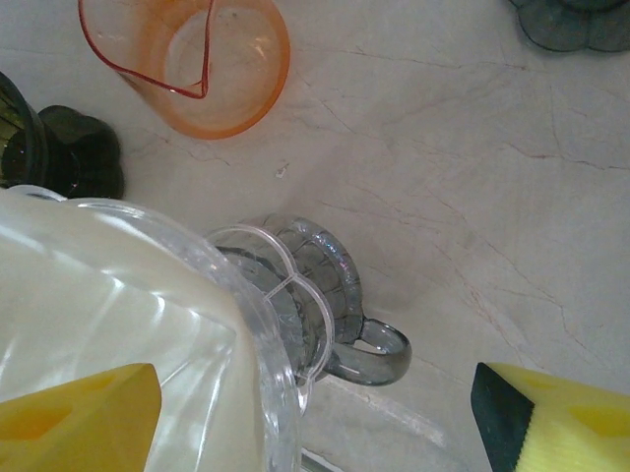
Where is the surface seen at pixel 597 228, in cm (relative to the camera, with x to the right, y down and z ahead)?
(16.7, -0.5, 22.3)

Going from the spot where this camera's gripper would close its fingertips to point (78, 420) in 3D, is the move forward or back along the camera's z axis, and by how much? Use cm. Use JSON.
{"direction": "back", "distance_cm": 2.8}

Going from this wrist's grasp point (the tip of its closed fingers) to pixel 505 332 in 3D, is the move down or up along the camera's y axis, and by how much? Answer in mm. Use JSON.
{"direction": "down", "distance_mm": 23}

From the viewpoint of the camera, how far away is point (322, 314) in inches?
6.31

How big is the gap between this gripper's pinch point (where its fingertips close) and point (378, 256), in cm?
16.3

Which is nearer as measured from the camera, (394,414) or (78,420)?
(78,420)

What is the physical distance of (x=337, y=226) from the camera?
25.4 centimetres

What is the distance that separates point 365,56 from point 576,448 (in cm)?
24.0

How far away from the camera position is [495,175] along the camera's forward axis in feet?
0.765

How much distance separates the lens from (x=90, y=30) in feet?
0.942

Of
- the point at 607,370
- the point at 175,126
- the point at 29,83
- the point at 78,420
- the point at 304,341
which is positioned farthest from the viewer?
the point at 29,83

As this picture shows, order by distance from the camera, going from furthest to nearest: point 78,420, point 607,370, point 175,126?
point 175,126
point 607,370
point 78,420

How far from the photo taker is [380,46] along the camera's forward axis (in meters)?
0.245

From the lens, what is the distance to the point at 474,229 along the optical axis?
0.775 ft

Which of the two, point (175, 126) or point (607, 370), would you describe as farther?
point (175, 126)

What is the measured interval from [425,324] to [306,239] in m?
0.092

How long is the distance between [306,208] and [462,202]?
0.098 m

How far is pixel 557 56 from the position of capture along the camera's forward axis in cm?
22.4

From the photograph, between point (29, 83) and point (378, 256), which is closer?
point (378, 256)

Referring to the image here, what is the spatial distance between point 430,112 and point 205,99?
15.3 centimetres

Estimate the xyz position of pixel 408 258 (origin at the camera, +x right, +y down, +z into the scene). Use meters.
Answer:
(0.062, 0.013, 0.245)

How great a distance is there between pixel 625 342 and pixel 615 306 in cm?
2.2

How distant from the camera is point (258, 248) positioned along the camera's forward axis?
0.536ft

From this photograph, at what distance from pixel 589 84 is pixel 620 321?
138 mm

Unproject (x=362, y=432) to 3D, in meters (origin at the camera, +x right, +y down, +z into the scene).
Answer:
(0.035, 0.129, 0.254)

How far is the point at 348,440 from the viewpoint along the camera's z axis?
255 millimetres

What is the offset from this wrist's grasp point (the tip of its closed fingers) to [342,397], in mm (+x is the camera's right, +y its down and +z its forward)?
(20, 71, 163)
